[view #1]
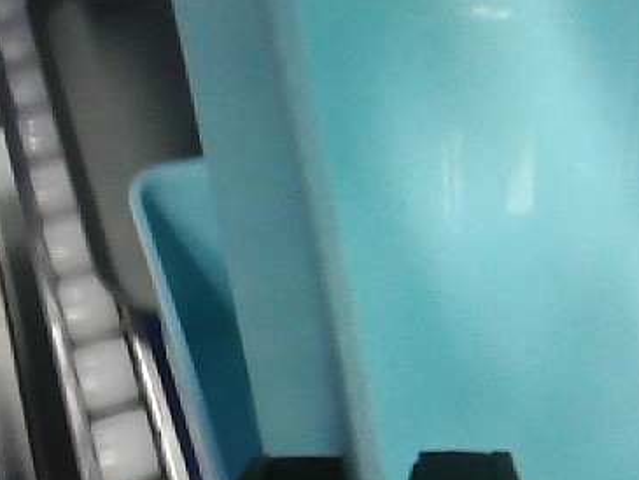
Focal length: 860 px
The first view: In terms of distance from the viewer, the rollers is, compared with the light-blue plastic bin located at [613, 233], farther.
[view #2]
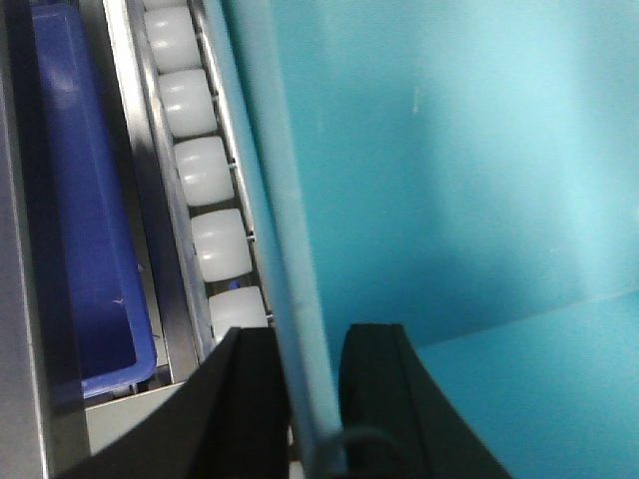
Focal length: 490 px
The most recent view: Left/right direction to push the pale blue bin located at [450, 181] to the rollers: left.
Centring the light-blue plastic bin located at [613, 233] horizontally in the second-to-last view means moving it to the left.
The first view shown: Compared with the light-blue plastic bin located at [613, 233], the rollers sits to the left in the photo.
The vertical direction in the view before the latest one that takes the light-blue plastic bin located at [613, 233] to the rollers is down.
